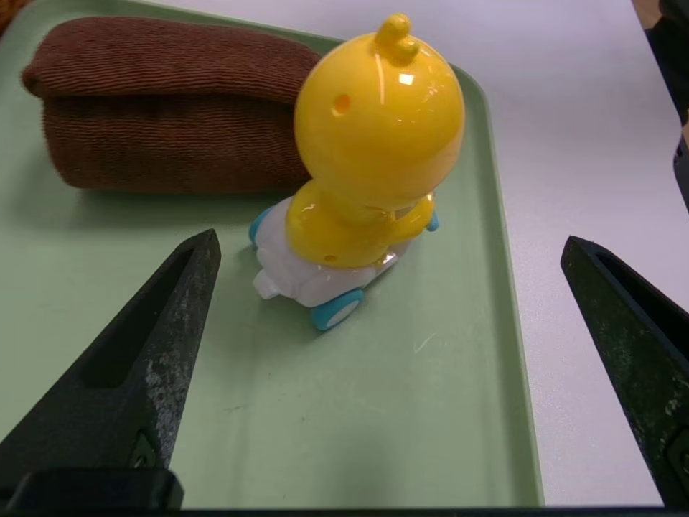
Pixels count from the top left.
Query: So how far away from us is the duck located at (366, 179) in this picture, in inches?
Result: 5.4 inches
Query: As seen in the photo, which lies farther from the camera: the spot at (347, 29) or the spot at (44, 446)?
Result: the spot at (347, 29)
Query: How much extra depth does the spot at (544, 157) have over the spot at (49, 41), in inches?
Result: 4.5 inches
Query: Please verify whether the lens is less than 20 inches from the spot at (642, 204). (yes/no)
Result: yes
Query: Tell me how far into the scene the spot at (28, 203) sits, measured from the camera. Answer in inches.
Result: 8.4 inches
Query: Where along the depth axis is the spot at (467, 326), counting from the camera, in inches?
Result: 8.7 inches
